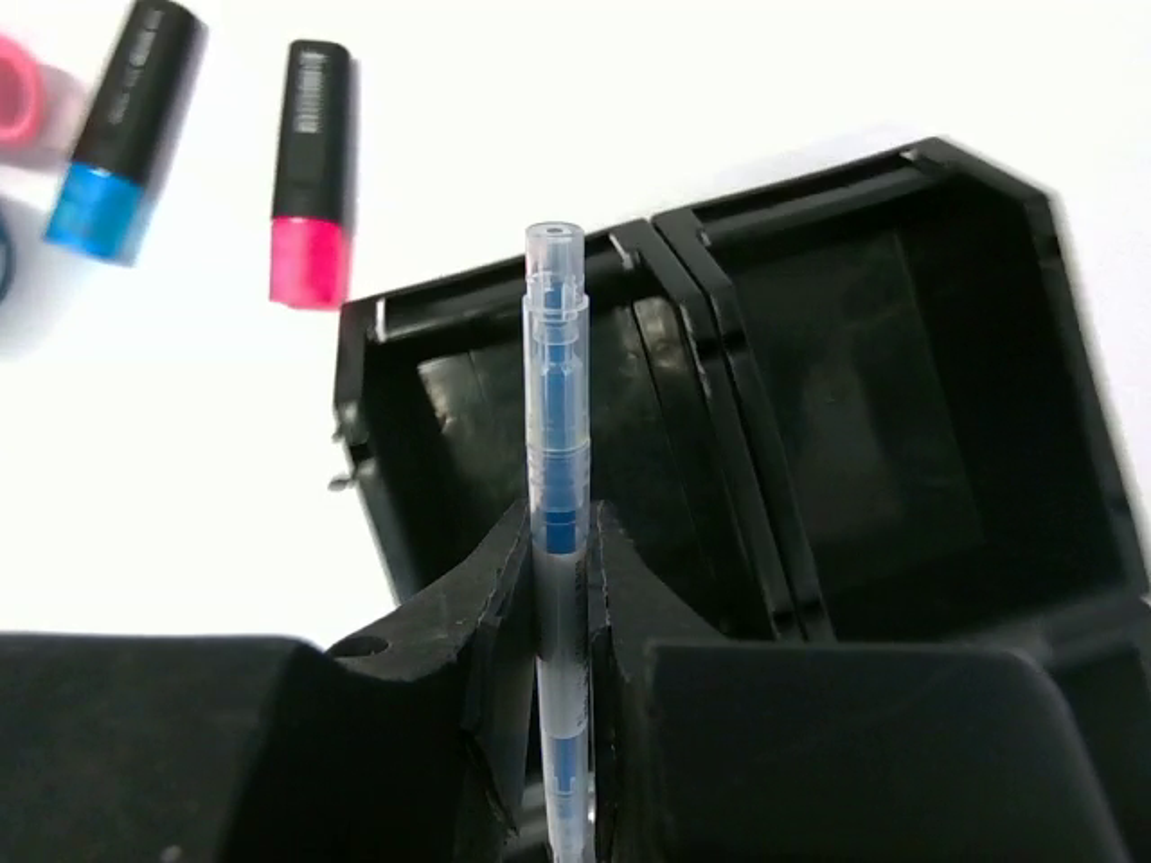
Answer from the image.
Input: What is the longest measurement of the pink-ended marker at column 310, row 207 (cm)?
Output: I'd guess 10.5cm.
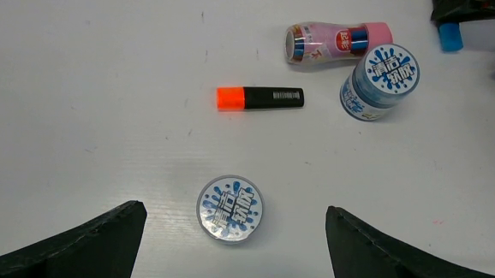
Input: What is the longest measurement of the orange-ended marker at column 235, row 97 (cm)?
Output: I'd guess 10.3cm.
